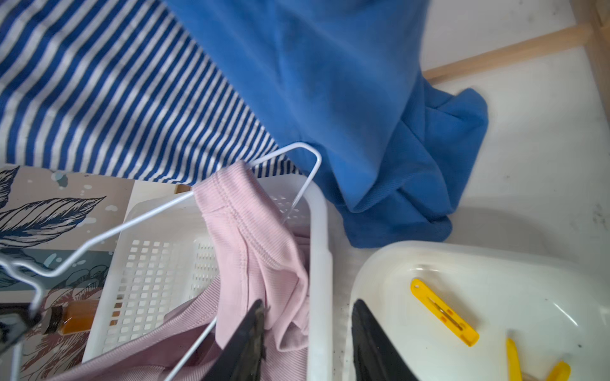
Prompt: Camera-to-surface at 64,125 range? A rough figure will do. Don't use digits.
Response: Eighteen centimetres

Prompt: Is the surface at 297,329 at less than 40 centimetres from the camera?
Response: Yes

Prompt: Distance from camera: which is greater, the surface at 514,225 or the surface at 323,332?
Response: The surface at 514,225

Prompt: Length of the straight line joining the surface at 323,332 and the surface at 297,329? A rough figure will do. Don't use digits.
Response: Seven centimetres

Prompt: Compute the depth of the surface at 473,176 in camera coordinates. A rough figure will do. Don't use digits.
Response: Twenty-one centimetres

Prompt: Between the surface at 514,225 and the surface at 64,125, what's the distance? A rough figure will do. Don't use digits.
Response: Thirty-nine centimetres

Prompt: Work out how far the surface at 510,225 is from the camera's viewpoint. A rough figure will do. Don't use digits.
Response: Nineteen centimetres

